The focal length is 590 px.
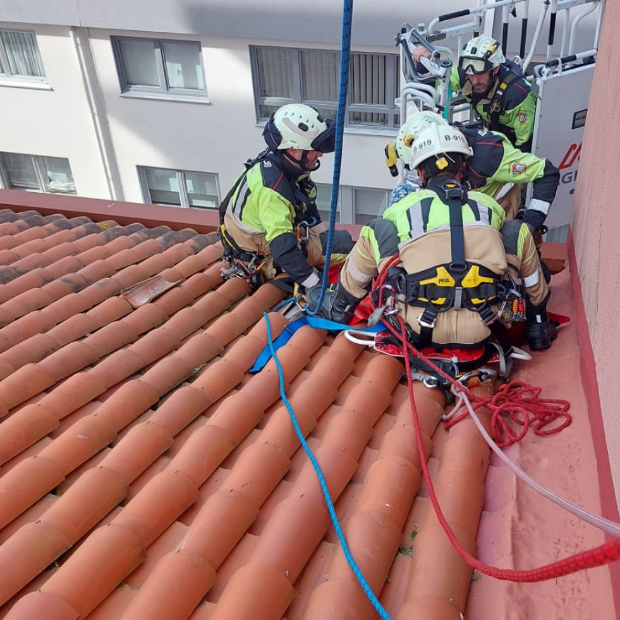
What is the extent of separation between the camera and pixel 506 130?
20.3 ft

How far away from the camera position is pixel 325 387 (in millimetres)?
3412

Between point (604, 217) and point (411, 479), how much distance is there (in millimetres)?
1583

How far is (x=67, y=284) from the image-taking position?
4.46 m

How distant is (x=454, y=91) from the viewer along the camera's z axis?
21.0 ft

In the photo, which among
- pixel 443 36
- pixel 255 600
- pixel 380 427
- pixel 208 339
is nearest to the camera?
pixel 255 600

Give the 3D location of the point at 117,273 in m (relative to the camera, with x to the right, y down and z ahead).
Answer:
(-1.50, -0.28, 4.65)

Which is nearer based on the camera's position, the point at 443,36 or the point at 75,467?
the point at 75,467

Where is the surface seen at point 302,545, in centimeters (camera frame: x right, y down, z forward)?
(-3, 94, 236)

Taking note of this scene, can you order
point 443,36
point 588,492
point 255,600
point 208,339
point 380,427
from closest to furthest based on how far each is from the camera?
point 255,600 < point 588,492 < point 380,427 < point 208,339 < point 443,36

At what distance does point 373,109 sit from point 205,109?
348 centimetres

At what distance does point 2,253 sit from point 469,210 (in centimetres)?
376

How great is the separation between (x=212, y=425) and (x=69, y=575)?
99 centimetres

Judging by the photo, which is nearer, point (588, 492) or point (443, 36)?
point (588, 492)

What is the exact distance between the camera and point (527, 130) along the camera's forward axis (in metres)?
6.09

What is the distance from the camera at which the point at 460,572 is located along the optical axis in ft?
7.32

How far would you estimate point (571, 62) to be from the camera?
579 centimetres

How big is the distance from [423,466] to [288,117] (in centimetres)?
284

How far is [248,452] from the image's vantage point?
112 inches

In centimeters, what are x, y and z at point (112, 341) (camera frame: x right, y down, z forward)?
(-128, 20, 384)

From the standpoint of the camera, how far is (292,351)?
3.74 metres

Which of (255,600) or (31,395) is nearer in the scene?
(255,600)

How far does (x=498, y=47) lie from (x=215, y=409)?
466 cm
